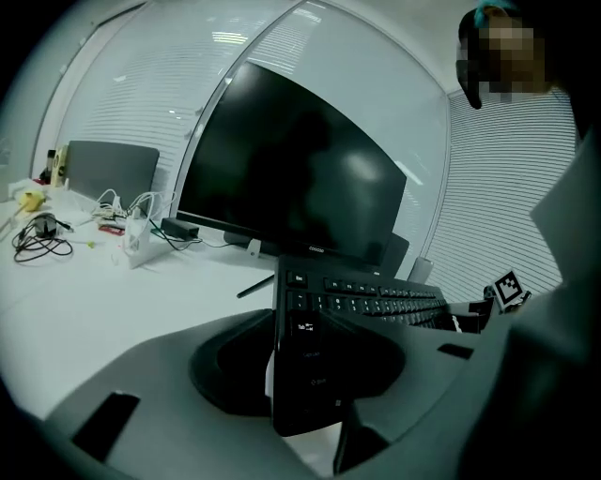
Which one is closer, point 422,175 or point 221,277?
point 221,277

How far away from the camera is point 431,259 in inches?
26.16

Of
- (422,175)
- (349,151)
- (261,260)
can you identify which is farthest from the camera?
(422,175)

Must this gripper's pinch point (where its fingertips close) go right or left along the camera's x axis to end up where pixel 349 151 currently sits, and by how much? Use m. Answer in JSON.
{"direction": "right", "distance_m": 0.121}

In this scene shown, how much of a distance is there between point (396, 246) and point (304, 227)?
0.530 meters

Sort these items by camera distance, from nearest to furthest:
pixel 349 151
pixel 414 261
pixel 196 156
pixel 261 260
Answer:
pixel 196 156
pixel 349 151
pixel 261 260
pixel 414 261

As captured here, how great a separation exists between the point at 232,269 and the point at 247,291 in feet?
0.292

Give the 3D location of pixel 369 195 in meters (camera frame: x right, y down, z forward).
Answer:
(0.205, -0.131, 0.380)

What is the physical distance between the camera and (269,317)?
8.7 centimetres

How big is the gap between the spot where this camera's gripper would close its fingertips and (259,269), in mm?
289

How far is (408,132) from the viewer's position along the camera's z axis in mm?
525

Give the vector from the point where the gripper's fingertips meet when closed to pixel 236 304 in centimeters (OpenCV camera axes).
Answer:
(-11.8, 5.8, 11.1)

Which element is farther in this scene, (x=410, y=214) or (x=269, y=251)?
(x=410, y=214)

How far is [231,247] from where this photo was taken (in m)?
0.435

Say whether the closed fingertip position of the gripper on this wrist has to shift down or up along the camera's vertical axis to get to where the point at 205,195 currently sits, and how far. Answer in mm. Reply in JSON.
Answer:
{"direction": "up", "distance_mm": 134}

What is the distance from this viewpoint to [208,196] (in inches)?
8.77

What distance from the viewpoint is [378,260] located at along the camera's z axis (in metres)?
0.482

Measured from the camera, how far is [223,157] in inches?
8.52

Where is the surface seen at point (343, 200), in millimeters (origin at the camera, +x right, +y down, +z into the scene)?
(111, -102, 345)

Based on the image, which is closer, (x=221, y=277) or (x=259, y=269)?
(x=221, y=277)

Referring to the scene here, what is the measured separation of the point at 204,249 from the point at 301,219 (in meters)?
0.279

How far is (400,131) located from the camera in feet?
1.694

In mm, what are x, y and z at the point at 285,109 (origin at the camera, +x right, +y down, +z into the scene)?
(-29, -274, 231)

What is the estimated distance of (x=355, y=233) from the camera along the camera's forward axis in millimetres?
394

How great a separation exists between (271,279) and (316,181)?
0.254m

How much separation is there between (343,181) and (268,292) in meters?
0.317

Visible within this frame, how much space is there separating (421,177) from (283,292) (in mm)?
931
